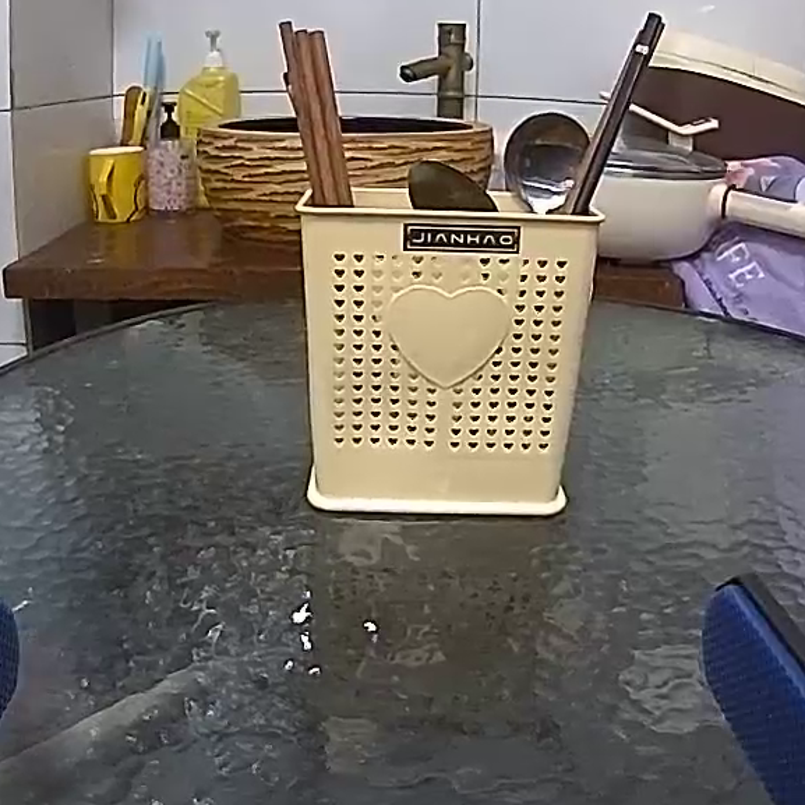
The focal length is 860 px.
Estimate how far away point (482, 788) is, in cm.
25.3
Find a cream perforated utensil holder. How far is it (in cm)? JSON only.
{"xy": [445, 318], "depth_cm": 39.8}
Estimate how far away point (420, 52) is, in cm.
131.0
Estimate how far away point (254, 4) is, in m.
1.292
